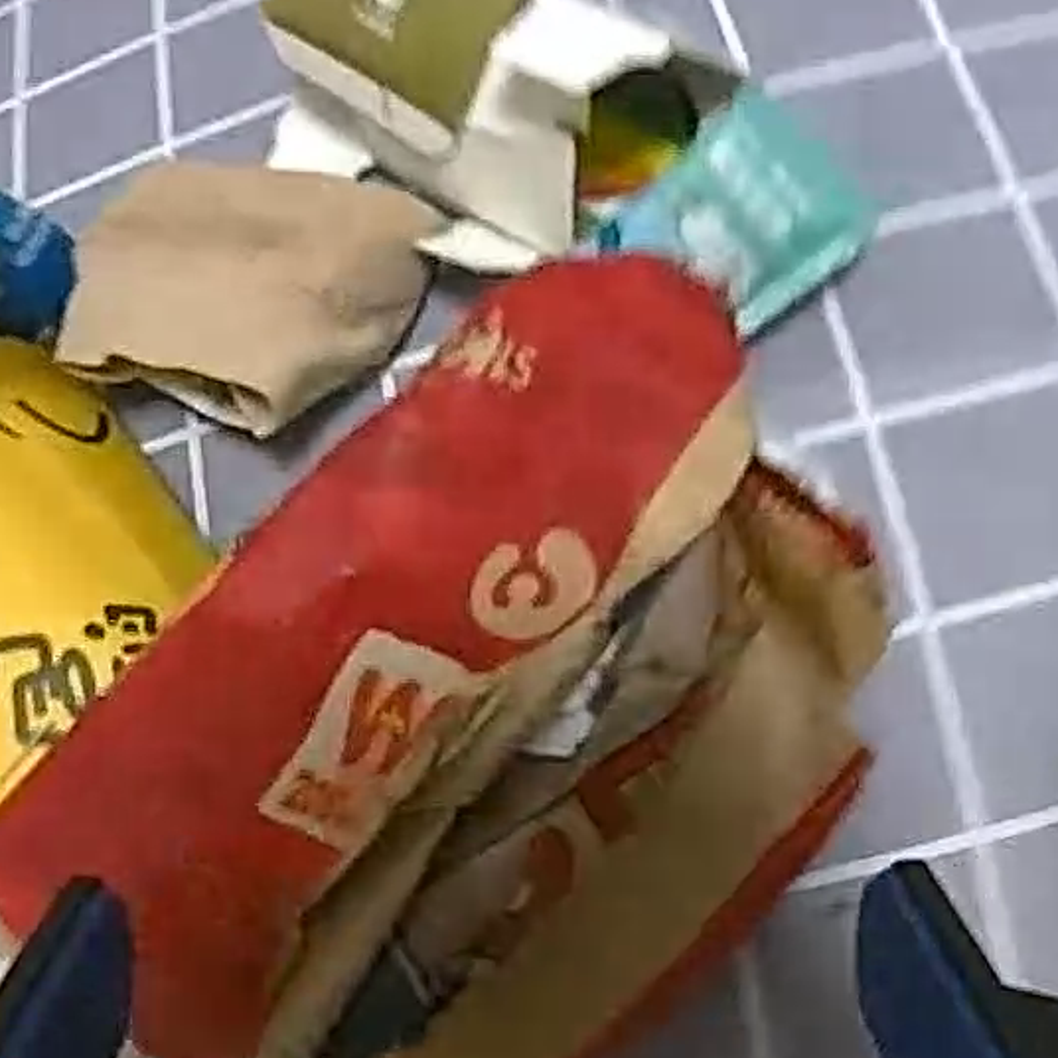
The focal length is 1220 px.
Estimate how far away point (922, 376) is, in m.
0.189
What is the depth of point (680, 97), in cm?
18.2
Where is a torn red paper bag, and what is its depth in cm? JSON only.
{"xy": [496, 731], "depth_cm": 13.9}
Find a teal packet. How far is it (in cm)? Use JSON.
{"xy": [758, 214], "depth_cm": 18.0}
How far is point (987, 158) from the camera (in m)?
0.194
